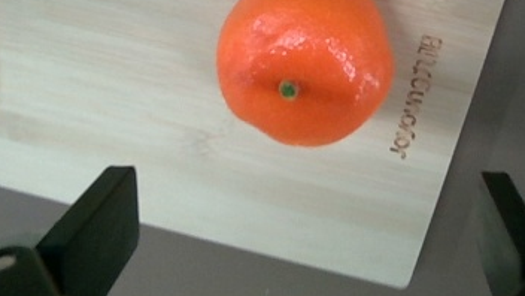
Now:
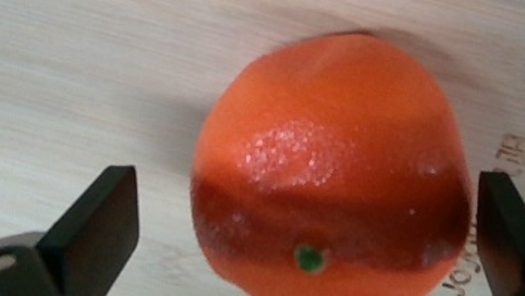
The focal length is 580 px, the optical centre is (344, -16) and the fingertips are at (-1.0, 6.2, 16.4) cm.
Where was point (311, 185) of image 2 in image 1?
[286, 49]
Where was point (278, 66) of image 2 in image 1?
out of view
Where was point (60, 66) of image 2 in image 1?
[125, 2]
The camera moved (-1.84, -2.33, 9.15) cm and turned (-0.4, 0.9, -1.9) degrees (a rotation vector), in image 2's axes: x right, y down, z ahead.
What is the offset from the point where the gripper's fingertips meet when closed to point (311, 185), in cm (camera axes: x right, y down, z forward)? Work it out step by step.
Same point in image 1: (286, 49)
Lens distortion: small
With the camera's turn undone = (286, 49) rotated by (0.4, -0.9, 1.9) degrees = (275, 43)
Shift in y = 43 - 185 = -142 px
Pixels from centre = 43 - (-16) = 59 px
Depth = (focal length * move down - pixels from centre * move ahead) / shift = (580 * (-2.33) - 59 * 9.15) / (-142) = (-1351.4 - 539.85) / (-142) = -1891.25 / (-142) = 13.3 cm
Right of the camera = (x - centre x) * depth / focal length = (311 - 344) * 13.3 / 580 = -0.8 cm
Down from the camera = (y - centre y) * depth / focal length = (185 - (-16)) * 13.3 / 580 = 4.6 cm
From the fingertips = (right, down, depth) - fingertips = (-0.8, 4.6, 13.3) - (-1.0, 6.2, 16.4) = (0.2, -1.6, -3.1) cm
Between the fingers? no
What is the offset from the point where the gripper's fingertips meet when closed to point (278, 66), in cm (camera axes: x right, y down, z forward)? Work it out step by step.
Same point in image 1: out of view, so can't triangulate
Depth by eye ~ 14.9 cm
Right of the camera = (x - centre x) * depth / focal length = (278 - 344) * 14.9 / 580 = -1.7 cm
Down from the camera = (y - centre y) * depth / focal length = (66 - (-16)) * 14.9 / 580 = 2.1 cm
From the fingertips = (right, down, depth) - fingertips = (-1.7, 2.1, 14.9) - (-1.0, 6.2, 16.4) = (-0.7, -4.1, -1.5) cm
Between the fingers? no
